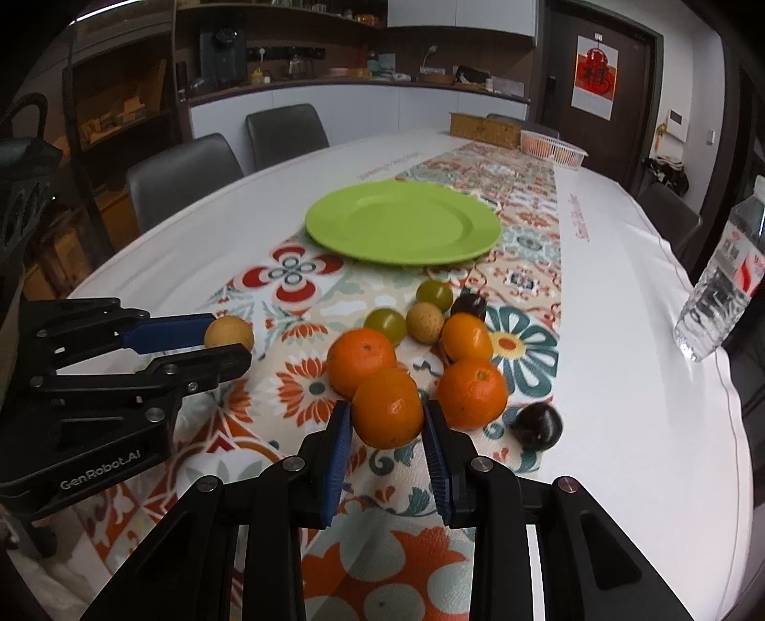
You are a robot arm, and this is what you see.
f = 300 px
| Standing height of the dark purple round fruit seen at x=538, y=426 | 2.2 centimetres. |
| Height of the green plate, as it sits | 2.0 centimetres. |
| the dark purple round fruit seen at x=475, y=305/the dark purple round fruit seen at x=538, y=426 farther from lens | The dark purple round fruit seen at x=475, y=305. |
